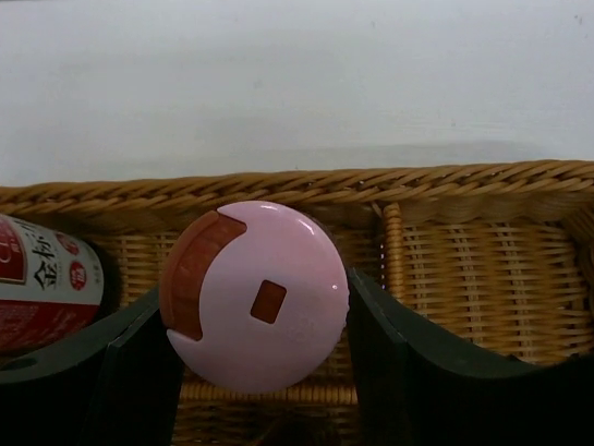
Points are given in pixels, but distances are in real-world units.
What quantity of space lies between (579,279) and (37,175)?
0.354m

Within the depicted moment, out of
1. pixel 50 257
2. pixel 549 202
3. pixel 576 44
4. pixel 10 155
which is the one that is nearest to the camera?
pixel 50 257

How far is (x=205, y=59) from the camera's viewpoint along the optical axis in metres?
0.312

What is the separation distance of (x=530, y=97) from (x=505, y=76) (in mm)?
21

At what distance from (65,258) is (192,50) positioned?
0.184 meters

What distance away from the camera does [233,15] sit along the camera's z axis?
1.046ft

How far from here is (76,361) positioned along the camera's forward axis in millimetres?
73

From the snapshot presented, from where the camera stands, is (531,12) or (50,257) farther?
(531,12)

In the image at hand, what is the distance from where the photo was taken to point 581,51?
28.5 cm

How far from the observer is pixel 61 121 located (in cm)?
31.0

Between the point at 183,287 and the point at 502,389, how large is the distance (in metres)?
0.077

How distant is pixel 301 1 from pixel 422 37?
3.64 inches

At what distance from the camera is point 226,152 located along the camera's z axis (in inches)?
11.45

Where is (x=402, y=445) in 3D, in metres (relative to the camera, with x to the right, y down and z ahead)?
(0.019, 0.040, 0.076)

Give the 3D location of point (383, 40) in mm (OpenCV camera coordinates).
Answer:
(60, -127, 301)

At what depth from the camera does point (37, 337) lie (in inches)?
7.90

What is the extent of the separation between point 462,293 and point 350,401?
0.096 m

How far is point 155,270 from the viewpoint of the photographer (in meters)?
0.265

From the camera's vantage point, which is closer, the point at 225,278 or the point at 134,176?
the point at 225,278

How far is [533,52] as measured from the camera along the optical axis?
0.945 feet

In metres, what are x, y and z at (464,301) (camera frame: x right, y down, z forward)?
(0.094, 0.044, 0.243)

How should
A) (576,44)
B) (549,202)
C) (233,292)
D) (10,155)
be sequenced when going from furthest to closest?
(10,155) > (576,44) > (549,202) > (233,292)
